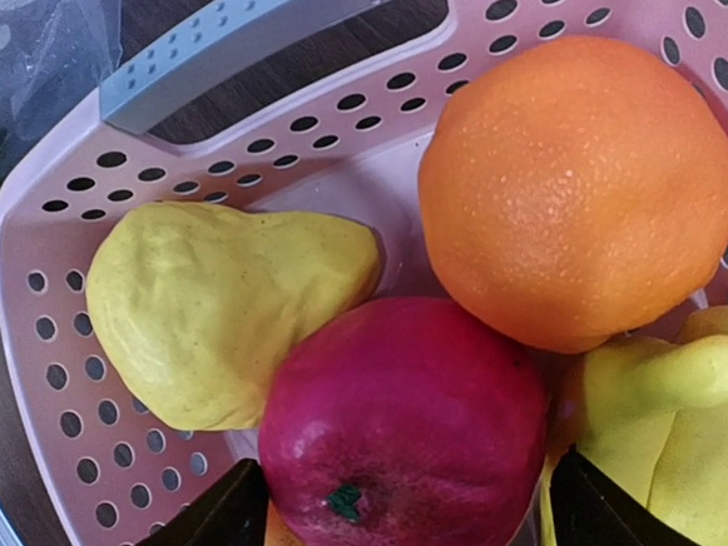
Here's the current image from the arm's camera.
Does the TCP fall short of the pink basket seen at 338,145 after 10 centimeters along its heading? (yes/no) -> no
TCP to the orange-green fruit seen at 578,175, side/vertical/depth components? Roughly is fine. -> right by 3 centimeters; up by 7 centimeters; forward by 0 centimeters
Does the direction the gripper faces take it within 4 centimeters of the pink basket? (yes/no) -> no
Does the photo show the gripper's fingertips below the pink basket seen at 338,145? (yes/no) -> yes
